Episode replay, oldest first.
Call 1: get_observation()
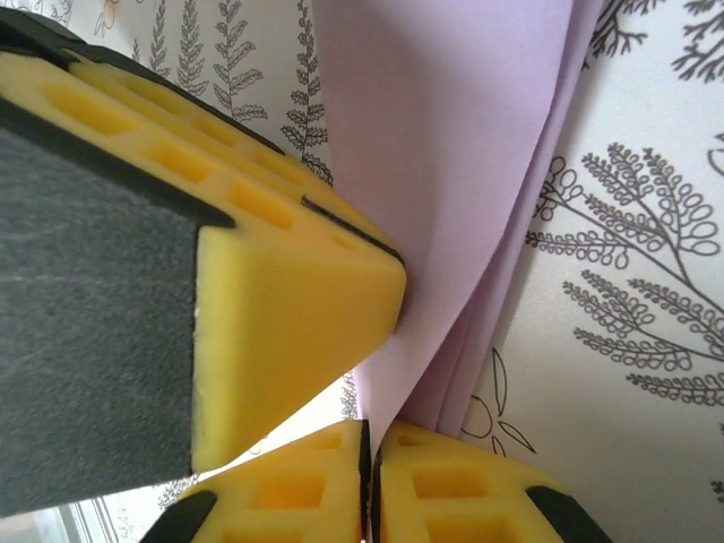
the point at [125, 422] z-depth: 0.053 m
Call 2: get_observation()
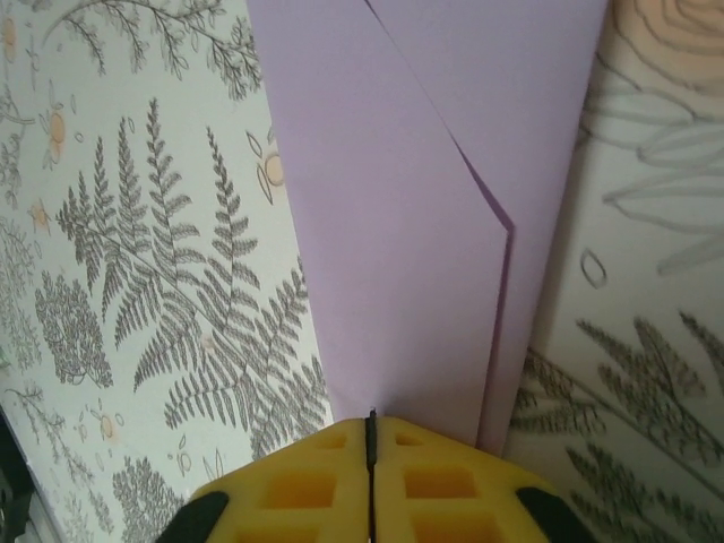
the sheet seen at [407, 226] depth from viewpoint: 0.083 m
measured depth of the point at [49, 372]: 0.213 m
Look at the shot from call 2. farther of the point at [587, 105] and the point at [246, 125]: the point at [246, 125]
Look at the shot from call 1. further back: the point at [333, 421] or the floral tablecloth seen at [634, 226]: the point at [333, 421]
